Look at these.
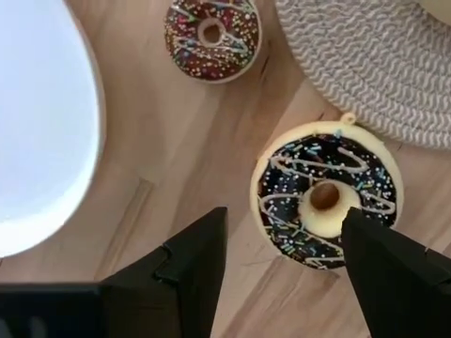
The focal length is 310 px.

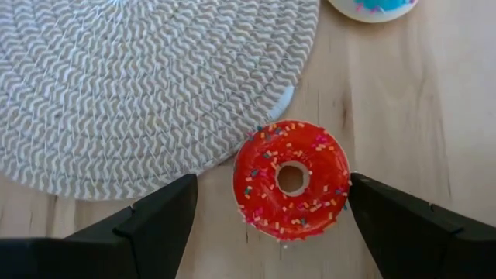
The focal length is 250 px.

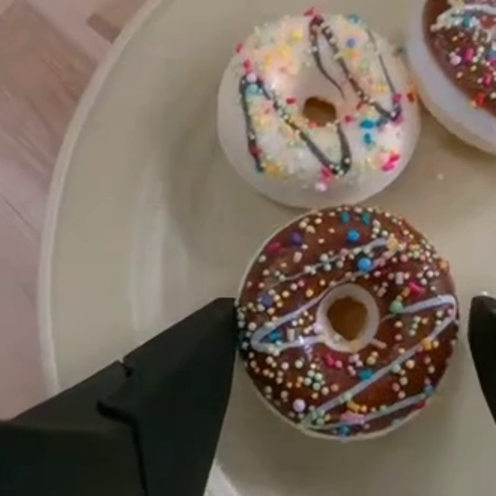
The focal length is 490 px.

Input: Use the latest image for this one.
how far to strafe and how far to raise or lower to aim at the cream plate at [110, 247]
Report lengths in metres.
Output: Left 0.058m, then up 0.013m.
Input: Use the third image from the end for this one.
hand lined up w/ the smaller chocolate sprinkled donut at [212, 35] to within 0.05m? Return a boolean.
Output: False
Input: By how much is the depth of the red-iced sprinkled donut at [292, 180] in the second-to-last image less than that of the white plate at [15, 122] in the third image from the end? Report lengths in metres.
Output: 0.044m.
